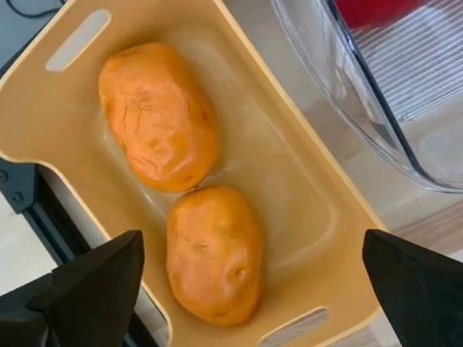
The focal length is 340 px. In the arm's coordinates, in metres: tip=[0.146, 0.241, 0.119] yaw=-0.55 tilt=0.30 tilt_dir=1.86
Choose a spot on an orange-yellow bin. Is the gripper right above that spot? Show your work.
Orange-yellow bin: pixel (323, 196)
Going straight down, the gripper lands at: (280, 190)
Gap right in the image ≈ 0.028 m
Gap up in the image ≈ -0.002 m
Image right, in the arm's axes = (cos(yaw), sin(yaw)) = (cos(-0.55), sin(-0.55)) = (0.853, -0.523)
Image up, in the arm's axes = (-sin(yaw), cos(yaw)) = (0.523, 0.853)
Move = gap right · image right + gap up · image up = 0.028 · (0.853, -0.523) + (-0.002) · (0.523, 0.853) = (0.023, -0.016) m
New position = tip + move = (0.146, 0.241) + (0.023, -0.016) = (0.169, 0.225) m
Length of the move = √(0.023² + (-0.016)²) = 0.028 m
Lined up (within 0.02 m)? 0.028 ≥ 0.02, so no
